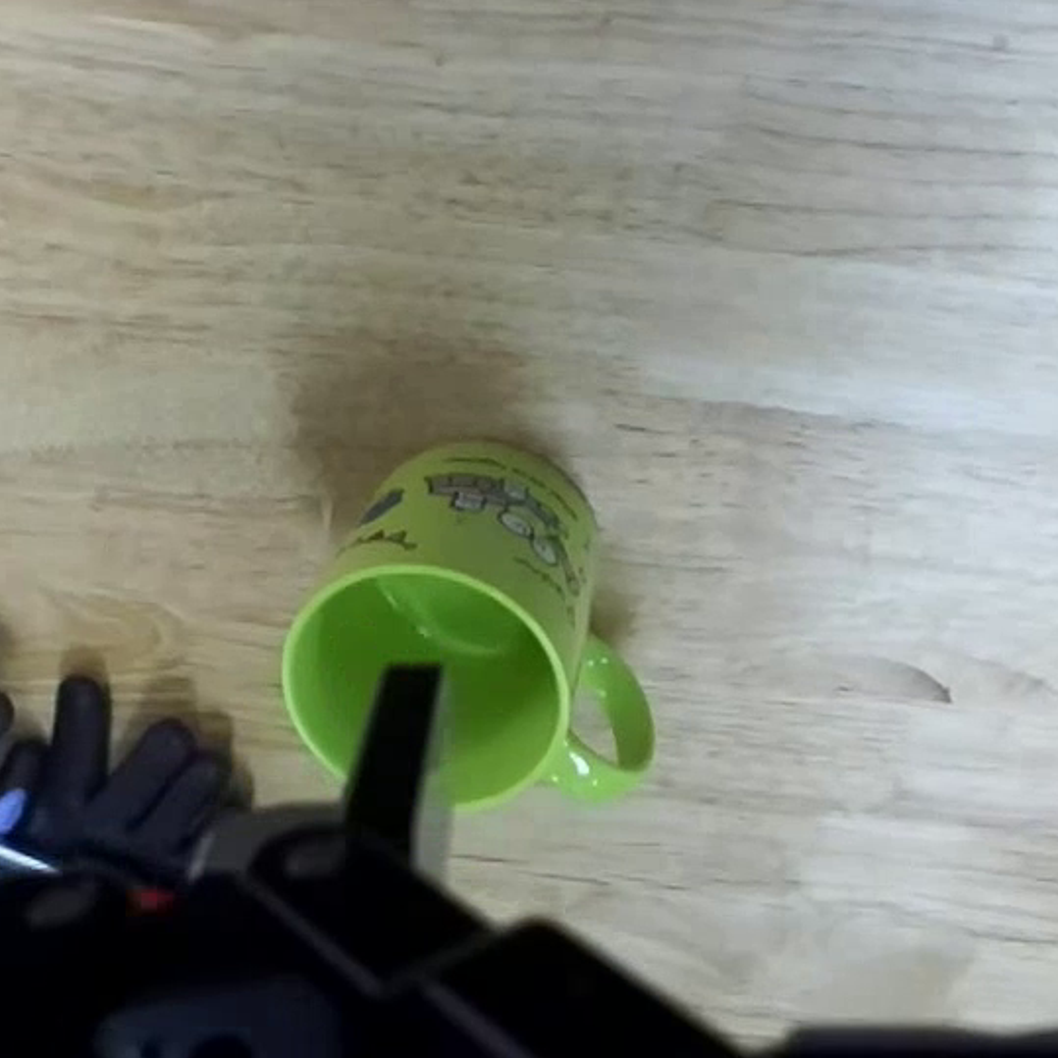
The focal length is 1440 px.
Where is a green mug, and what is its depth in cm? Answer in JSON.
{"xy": [430, 611], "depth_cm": 51.1}
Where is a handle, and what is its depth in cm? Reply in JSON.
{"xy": [595, 778], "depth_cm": 45.1}
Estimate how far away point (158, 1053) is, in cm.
11.1
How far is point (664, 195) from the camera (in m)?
0.44
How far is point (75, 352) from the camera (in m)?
0.49
